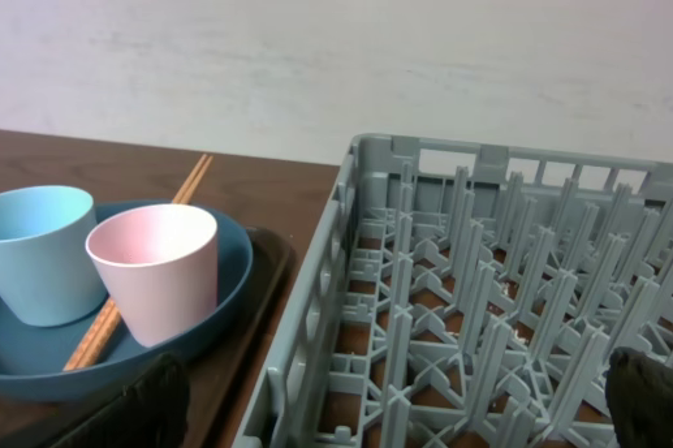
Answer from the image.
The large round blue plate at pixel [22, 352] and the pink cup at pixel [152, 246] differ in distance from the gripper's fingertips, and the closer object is the pink cup.
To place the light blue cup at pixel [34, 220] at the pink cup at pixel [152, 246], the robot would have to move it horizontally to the right in the image.
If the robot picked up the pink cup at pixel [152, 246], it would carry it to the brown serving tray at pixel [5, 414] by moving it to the left in the frame.
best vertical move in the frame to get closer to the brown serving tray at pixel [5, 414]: down
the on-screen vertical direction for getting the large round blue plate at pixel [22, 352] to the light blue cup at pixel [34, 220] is up
